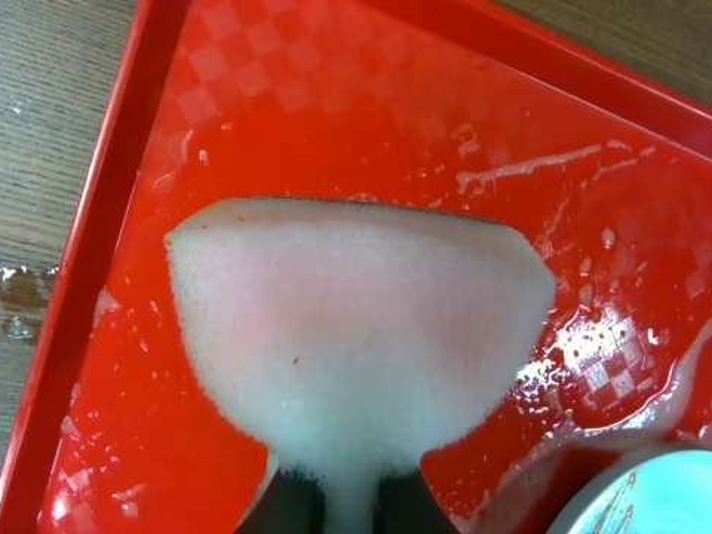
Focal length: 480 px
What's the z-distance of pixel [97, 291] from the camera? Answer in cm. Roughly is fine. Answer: 19 centimetres
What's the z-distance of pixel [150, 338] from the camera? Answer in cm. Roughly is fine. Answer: 20 centimetres
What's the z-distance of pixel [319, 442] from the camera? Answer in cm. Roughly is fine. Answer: 7 centimetres
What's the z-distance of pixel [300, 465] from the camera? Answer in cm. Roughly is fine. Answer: 7 centimetres
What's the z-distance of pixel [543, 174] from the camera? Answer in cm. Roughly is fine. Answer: 23 centimetres
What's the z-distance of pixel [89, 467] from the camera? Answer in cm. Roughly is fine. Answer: 19 centimetres
